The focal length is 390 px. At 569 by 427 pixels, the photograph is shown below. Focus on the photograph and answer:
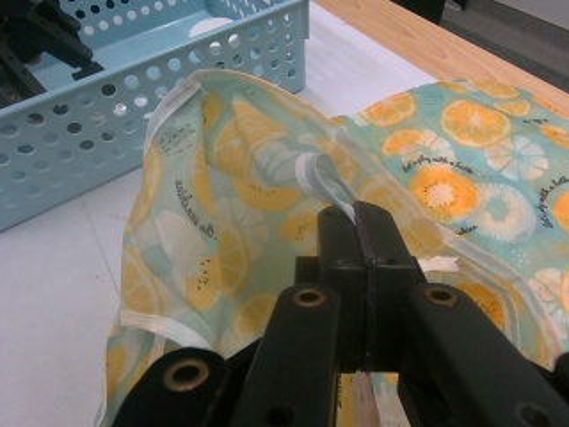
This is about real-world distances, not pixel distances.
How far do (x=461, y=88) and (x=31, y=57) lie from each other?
13.43 inches

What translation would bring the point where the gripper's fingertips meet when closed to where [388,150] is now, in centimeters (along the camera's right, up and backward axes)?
(6.0, 5.4, -17.4)

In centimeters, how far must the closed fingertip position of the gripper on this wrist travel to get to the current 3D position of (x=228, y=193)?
6.8

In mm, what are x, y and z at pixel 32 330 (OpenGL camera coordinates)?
(-146, -68, -236)

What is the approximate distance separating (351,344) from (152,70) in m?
0.23

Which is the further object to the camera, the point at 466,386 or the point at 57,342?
the point at 57,342

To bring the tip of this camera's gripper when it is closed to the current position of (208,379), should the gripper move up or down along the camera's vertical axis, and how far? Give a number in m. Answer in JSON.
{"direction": "down", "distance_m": 0.018}

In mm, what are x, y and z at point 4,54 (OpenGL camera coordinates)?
(-180, 103, -263)

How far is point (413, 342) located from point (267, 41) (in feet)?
0.88

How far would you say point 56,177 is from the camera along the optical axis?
27.3 centimetres

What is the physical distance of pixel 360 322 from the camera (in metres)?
0.08

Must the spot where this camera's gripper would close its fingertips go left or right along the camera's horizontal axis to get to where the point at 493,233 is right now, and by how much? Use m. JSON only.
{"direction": "right", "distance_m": 0.113}

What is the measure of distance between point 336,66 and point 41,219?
275mm

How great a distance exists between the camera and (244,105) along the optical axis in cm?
16.3

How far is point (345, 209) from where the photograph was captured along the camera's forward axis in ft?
0.38

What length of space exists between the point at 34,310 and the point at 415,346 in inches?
9.82

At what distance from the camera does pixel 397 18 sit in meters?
0.44

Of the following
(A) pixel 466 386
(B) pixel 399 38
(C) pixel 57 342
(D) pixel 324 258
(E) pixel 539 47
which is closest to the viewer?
(A) pixel 466 386

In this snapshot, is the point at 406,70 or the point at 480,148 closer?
the point at 480,148

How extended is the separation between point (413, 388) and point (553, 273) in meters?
0.19

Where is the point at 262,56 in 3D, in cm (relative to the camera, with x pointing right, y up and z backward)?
(-1.6, 11.9, -29.3)

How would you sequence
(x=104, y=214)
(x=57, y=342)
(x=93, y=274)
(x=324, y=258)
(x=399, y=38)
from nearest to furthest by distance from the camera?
1. (x=324, y=258)
2. (x=57, y=342)
3. (x=93, y=274)
4. (x=104, y=214)
5. (x=399, y=38)

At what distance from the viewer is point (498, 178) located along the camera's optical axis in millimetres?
255

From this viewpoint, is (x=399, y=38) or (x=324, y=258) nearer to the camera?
(x=324, y=258)

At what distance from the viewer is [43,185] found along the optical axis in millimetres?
273

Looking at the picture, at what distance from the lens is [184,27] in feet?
1.40

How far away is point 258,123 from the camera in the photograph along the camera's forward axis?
0.529ft
